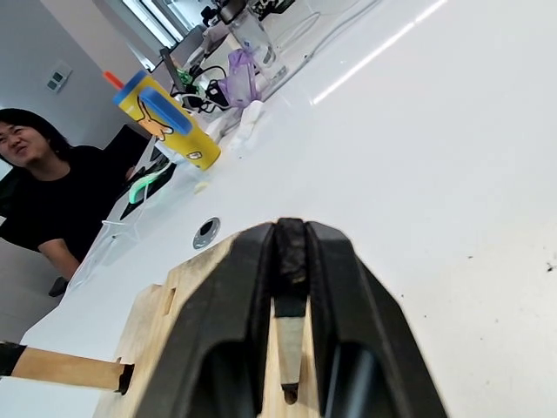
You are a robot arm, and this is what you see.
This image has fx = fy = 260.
Which is further off, the spot at (400, 206) or the spot at (392, 131)? Answer: spot at (392, 131)
I need the actual distance from the spot at (291, 66) to the spot at (400, 206), not the on-screen one. Use centimeters. Leave out the unit. Answer: 53.6
Please tell me the depth of the spot at (291, 66) as seen from the camera. Use centimeters. Leave out the unit. Answer: 61.7
Check if the spot at (503, 159) is closer to camera than the spot at (259, 214). Reply YES or NO. Answer: YES
From this vantage point, how far off is the spot at (159, 345)? Use centimeters. Leave out the unit. Answer: 27.8
What's the range from the camera to the spot at (537, 147)? Use centimeters. Leave out the unit. Answer: 17.7
